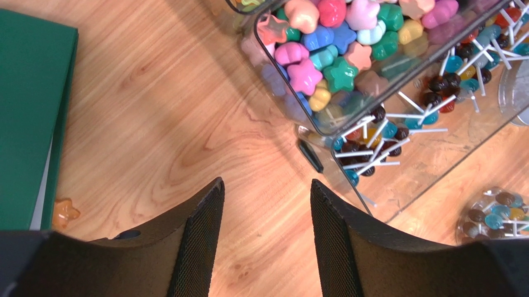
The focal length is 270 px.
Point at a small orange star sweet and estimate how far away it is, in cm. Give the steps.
Pixel: (357, 56)
Opposite edges: (347, 49), (370, 61)
Span in the image = √((370 - 347)² + (61 - 49)²) = 26 px
Real span ≈ 2.0 cm
Distance = focal length × real span / span in the image = 270 × 2.0 / 26 = 20.8 cm
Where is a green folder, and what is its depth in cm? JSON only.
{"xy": [37, 40], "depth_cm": 14.7}
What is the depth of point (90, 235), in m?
0.196
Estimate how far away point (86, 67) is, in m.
0.170
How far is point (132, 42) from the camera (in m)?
0.173
